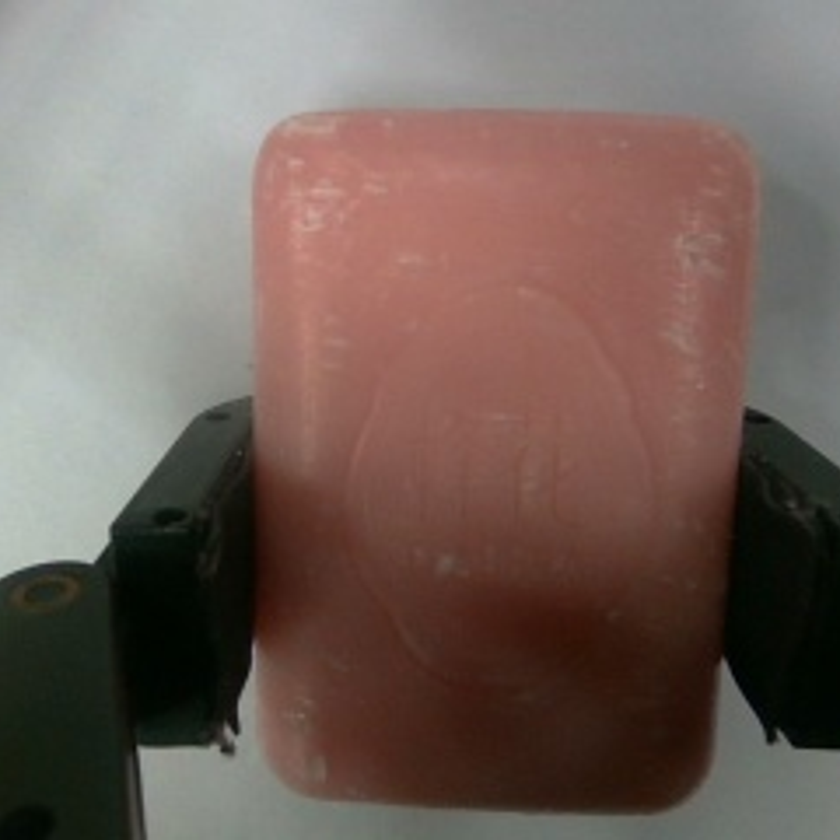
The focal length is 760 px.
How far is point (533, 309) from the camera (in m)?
0.068
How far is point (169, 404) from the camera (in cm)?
11.1
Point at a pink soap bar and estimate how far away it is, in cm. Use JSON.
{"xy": [502, 456], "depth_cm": 7.0}
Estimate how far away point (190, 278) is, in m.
0.107
